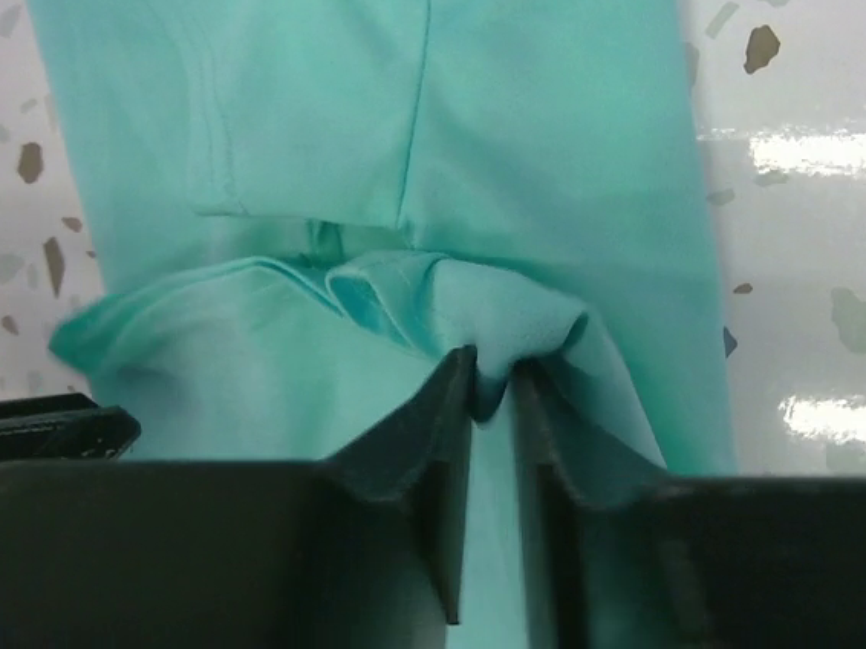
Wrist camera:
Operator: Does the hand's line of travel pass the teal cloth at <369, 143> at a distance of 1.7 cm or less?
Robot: No
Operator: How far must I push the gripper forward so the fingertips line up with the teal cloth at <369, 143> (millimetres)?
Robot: 74
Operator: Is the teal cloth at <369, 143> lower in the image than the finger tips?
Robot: No
